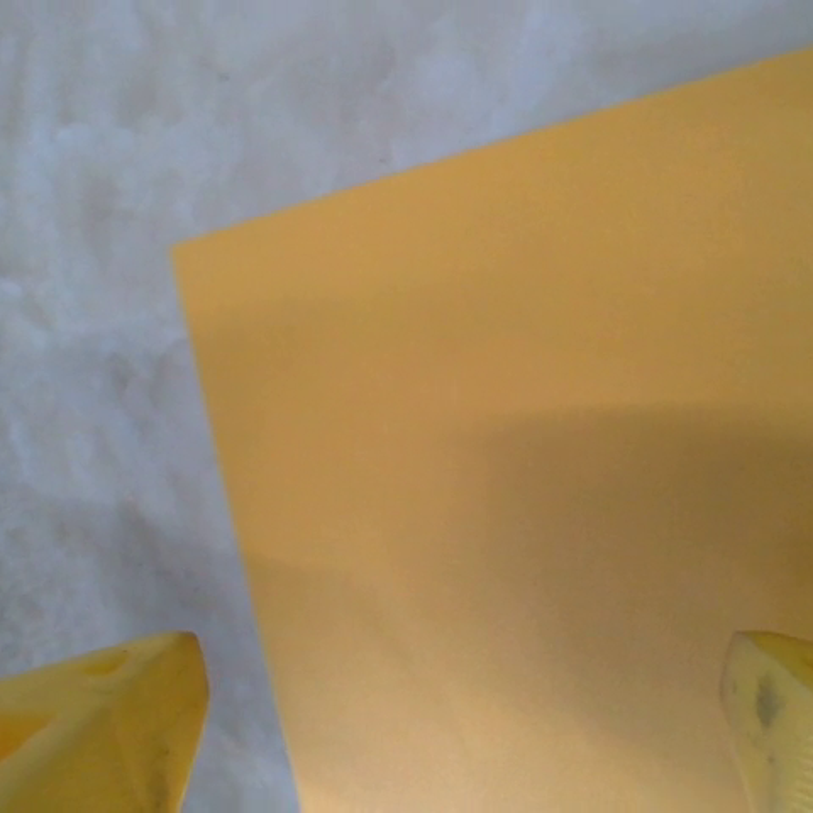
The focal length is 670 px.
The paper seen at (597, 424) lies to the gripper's right.
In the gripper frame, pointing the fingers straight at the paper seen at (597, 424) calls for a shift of 22 millimetres to the right and 23 millimetres up.
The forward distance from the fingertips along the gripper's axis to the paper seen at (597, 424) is 29 millimetres.
